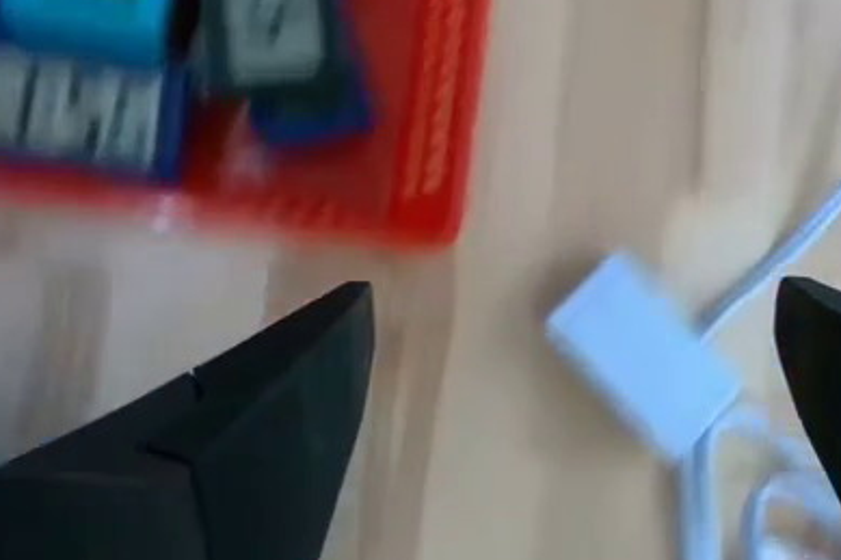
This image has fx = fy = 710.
Q1. my fingertips and the white plug block, less than 0.2 m apart? (yes/no)
A1. Yes

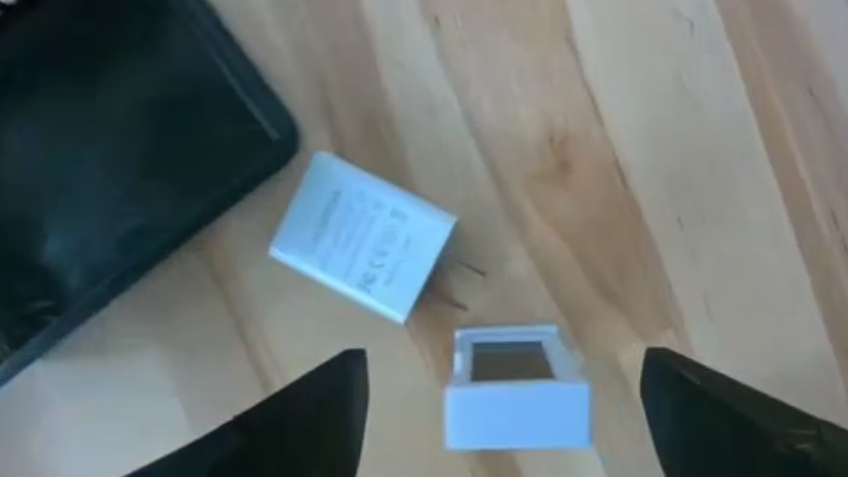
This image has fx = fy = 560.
Q2. my fingertips and the black tray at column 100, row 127, less than 0.33 m apart? (yes/no)
A2. Yes

